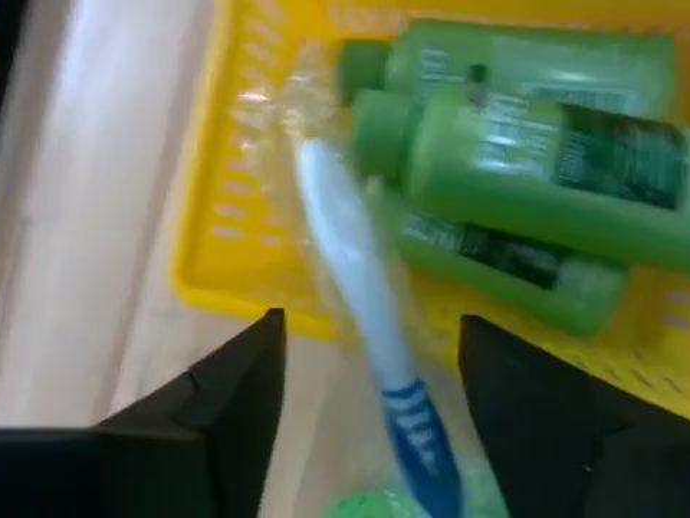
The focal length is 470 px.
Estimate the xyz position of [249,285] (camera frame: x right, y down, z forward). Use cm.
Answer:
(-2.8, 0.8, 13.3)

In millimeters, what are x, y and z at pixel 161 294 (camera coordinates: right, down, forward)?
(-79, 15, 199)

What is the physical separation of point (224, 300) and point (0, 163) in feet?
0.584

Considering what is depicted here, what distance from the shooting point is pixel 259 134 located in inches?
5.77

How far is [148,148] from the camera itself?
0.668 feet

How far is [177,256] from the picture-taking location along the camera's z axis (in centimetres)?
12.6

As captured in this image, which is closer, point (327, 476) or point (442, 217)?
point (442, 217)

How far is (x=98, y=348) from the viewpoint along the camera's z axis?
208 mm

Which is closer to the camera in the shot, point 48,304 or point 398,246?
point 398,246

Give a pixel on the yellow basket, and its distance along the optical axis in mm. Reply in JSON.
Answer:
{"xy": [203, 245], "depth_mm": 132}

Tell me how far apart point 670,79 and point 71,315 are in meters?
0.244

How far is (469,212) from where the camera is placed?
0.118 meters

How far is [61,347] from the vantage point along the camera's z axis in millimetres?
214

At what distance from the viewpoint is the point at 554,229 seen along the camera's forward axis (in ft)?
0.373

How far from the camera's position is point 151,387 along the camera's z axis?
7.82 inches

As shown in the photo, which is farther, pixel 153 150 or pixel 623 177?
pixel 153 150

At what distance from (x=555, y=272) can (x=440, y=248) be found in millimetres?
29
